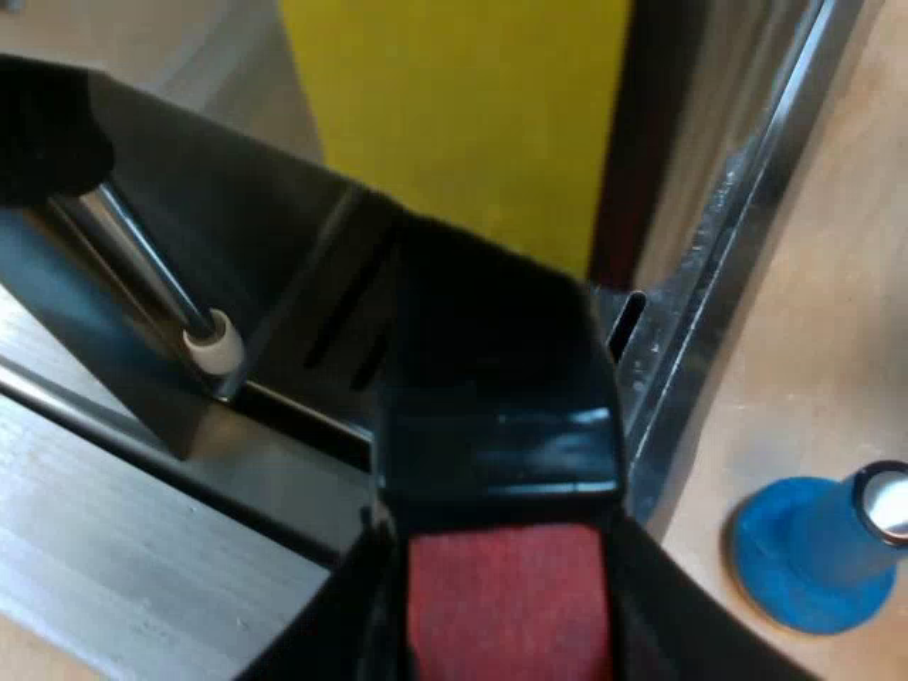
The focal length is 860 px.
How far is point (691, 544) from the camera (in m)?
0.29
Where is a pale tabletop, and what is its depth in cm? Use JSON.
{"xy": [836, 284], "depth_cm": 33.3}
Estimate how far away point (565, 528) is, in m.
0.09
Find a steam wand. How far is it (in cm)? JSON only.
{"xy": [144, 270], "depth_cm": 18.9}
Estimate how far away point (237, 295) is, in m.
0.24
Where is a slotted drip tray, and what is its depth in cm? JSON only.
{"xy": [291, 341], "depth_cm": 26.0}
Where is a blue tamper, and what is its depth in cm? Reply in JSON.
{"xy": [816, 552], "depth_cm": 25.3}
